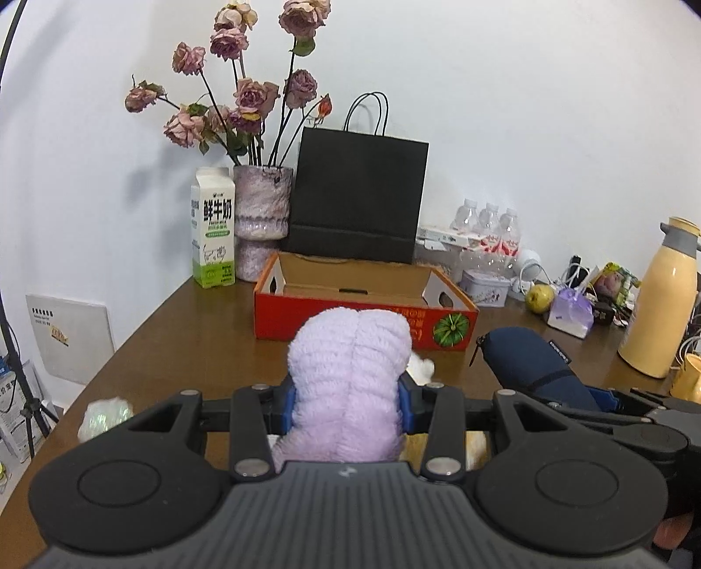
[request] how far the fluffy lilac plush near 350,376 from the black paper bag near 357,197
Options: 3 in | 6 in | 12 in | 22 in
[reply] 22 in
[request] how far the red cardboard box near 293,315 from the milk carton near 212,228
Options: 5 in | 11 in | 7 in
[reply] 11 in
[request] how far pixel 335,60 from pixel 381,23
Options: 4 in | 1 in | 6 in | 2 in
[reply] 6 in
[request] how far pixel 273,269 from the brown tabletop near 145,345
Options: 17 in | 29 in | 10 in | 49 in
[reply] 10 in
